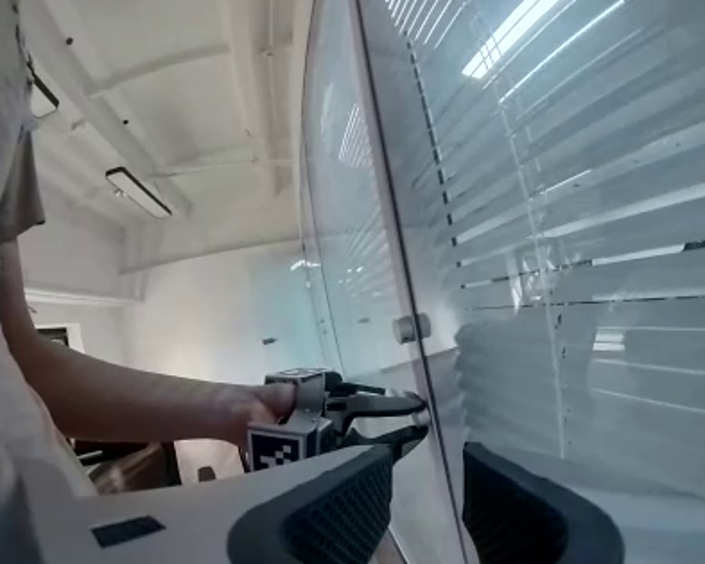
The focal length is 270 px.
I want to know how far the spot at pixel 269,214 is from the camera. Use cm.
about 473.6 centimetres
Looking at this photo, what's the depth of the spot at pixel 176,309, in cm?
about 427.0 centimetres
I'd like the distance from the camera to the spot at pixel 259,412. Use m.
about 0.248 metres
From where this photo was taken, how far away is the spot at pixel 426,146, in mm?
about 281 millimetres
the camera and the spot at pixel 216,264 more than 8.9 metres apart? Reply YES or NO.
NO
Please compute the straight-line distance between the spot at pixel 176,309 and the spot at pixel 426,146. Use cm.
about 498.5 centimetres
